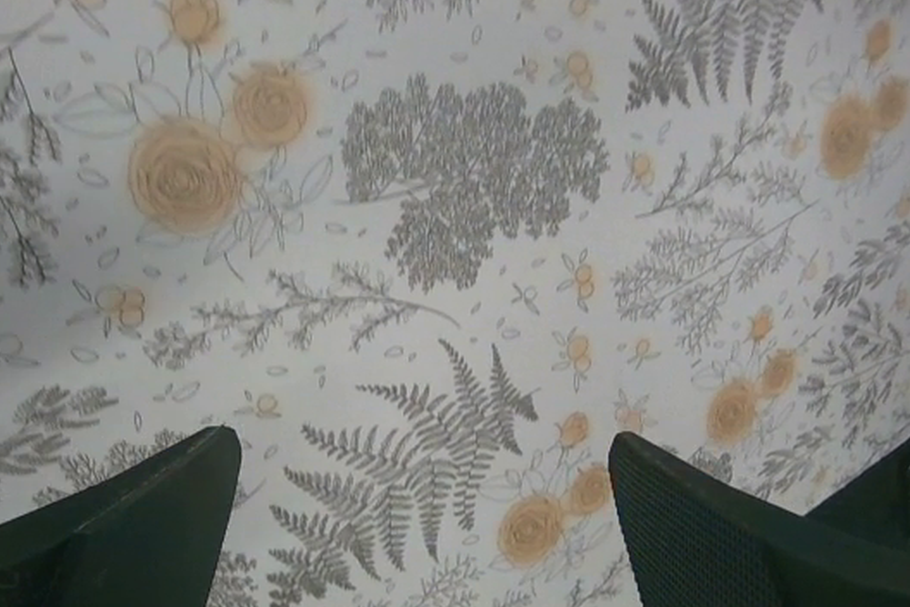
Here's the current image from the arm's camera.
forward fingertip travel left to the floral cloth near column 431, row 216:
151 mm.
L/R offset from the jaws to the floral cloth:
4 mm to the right.
